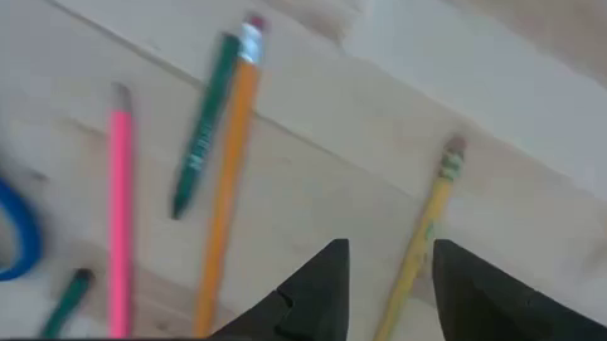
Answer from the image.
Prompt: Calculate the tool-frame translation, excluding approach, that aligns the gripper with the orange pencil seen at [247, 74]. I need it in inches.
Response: left: 2.3 inches; up: 1.5 inches

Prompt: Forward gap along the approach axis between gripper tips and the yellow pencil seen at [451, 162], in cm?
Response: about 8.8 centimetres

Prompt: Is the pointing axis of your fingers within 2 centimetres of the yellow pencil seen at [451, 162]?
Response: nope

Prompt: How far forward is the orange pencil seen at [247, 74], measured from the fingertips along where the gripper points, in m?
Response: about 0.091 metres

